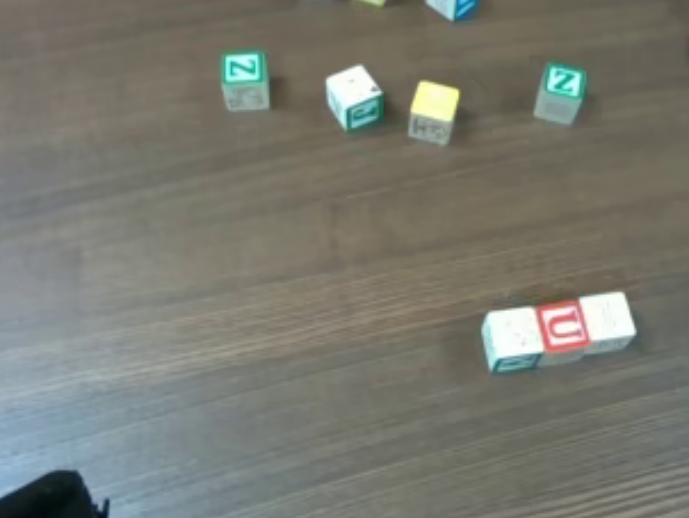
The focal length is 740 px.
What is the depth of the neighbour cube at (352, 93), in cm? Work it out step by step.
Real span ≈ 4.0 cm
Edge pixels: (343, 73), (368, 124)
Apparent span = √((368 - 343)² + (124 - 73)²) = 57 px
Depth = focal length × real span / apparent span = 740 × 4.0 / 57 = 51.9 cm
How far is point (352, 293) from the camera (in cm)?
48.5
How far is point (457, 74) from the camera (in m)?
0.579
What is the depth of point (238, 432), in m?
0.437
